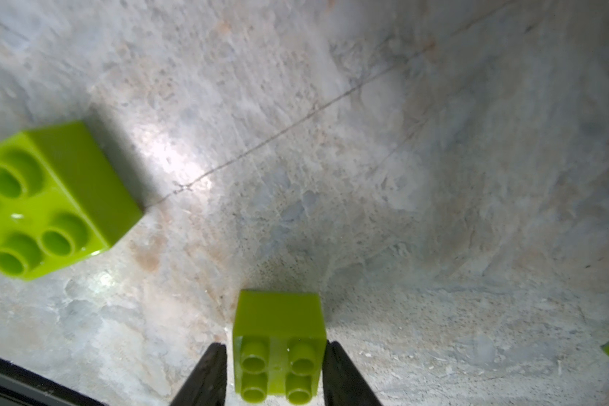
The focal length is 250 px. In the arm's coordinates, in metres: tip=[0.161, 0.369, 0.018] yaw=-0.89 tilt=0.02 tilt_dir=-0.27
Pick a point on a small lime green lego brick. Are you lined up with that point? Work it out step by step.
Small lime green lego brick: pixel (278, 317)
Spot straight below the gripper: (271, 355)
Gap right in the picture: about 0.002 m
Gap up in the picture: about 0.019 m
Picture right, in the arm's axes = (cos(yaw), sin(yaw)) = (cos(-0.89), sin(-0.89)) = (0.629, -0.777)
Picture up, in the arm's axes = (-sin(yaw), cos(yaw)) = (0.777, 0.629)
Move = gap right * picture right + gap up * picture up = 0.002 * (0.629, -0.777) + 0.019 * (0.777, 0.629) = (0.016, 0.010) m
Target = tip + move = (0.161, 0.369) + (0.016, 0.010) = (0.177, 0.379) m
Length of the move = sqrt(0.016^2 + 0.010^2) = 0.019 m
Lined up (within 0.02 m)? 0.019 < 0.02, so yes
